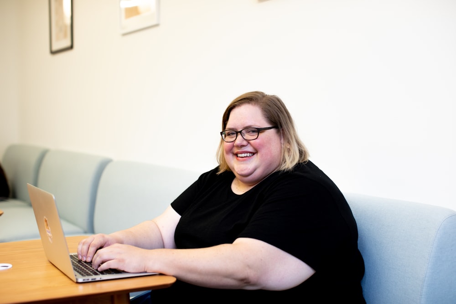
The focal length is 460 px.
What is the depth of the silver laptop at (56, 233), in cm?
118.9
